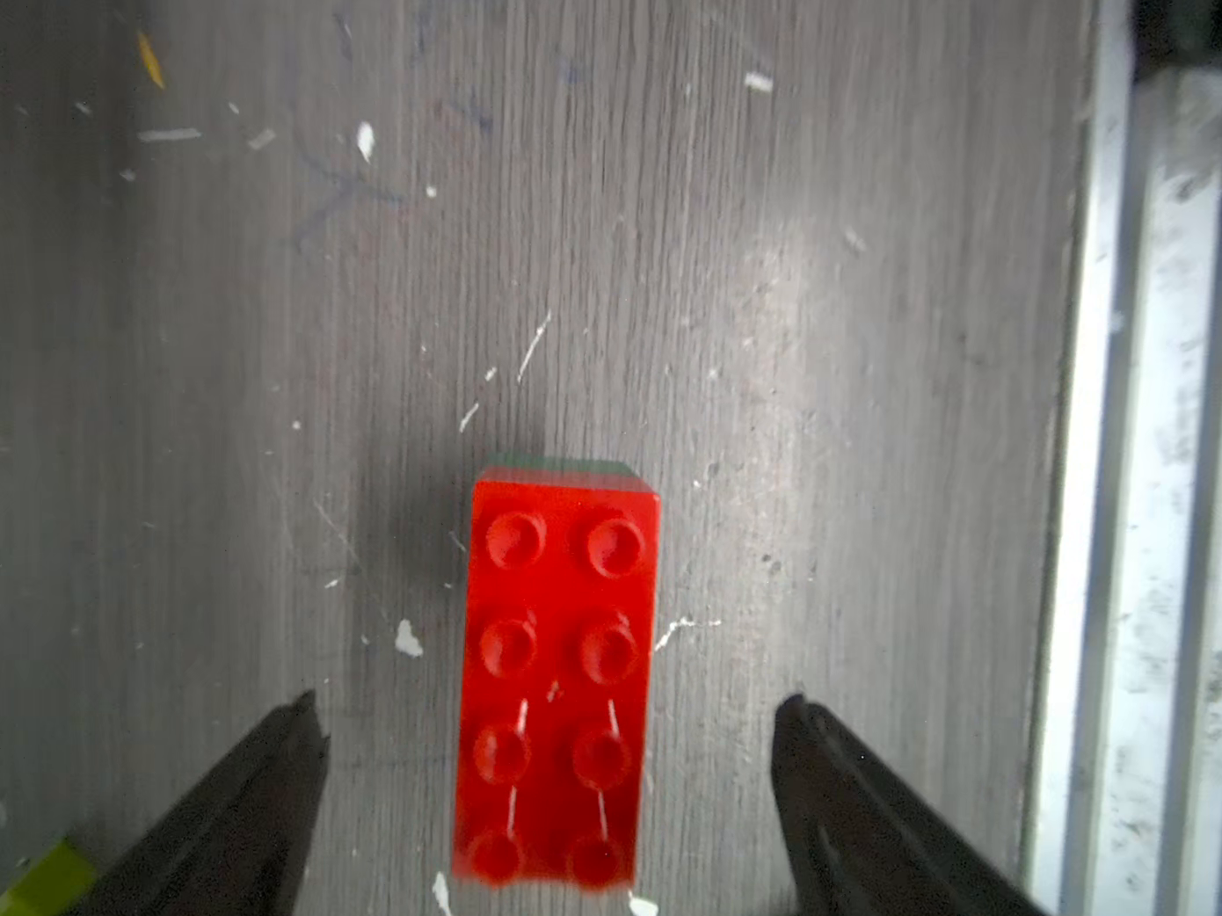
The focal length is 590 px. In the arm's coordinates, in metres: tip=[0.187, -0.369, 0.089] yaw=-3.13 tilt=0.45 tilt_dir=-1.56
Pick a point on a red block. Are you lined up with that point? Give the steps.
Red block: at (563, 521)
Where the gripper would land: (536, 741)
Gap right in the image ≈ 0.004 m
Gap up in the image ≈ 0.034 m
Image right, in the arm's axes = (cos(yaw), sin(yaw)) = (cos(-3.13), sin(-3.13)) = (-1.000, -0.012)
Image up, in the arm's axes = (-sin(yaw), cos(yaw)) = (0.012, -1.000)
Move = gap right · image right + gap up · image up = 0.004 · (-1.000, -0.012) + 0.034 · (0.012, -1.000) = (-0.004, -0.034) m
New position = tip + move = (0.187, -0.369) + (-0.004, -0.034) = (0.183, -0.403) m
Length of the move = √((-0.004)² + (-0.034)²) = 0.034 m
Lined up (within 0.02 m)? 0.034 ≥ 0.02, so no
